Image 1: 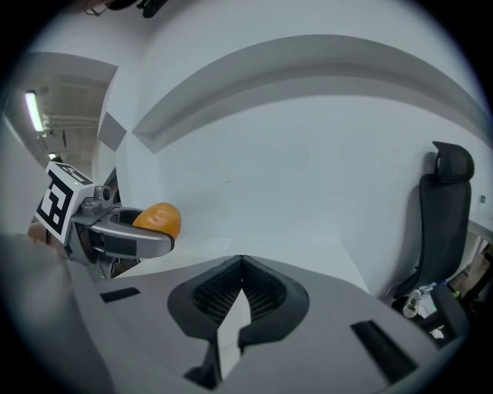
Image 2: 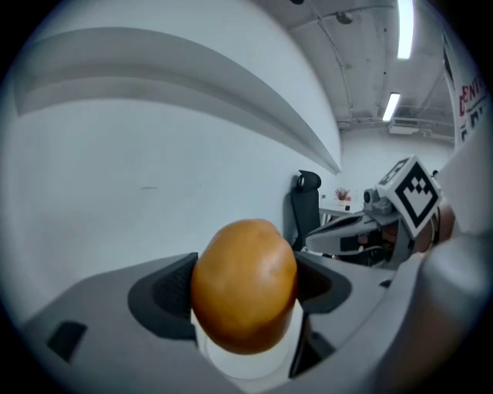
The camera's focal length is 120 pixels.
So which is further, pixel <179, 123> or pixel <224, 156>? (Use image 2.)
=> Pixel <224, 156> is further.
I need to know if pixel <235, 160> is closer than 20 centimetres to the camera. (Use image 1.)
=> No.
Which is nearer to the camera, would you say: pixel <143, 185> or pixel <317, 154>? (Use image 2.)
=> Pixel <143, 185>.
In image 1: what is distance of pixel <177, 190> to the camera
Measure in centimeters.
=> About 62.4 centimetres.
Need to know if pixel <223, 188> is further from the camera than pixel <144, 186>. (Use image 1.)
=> No.
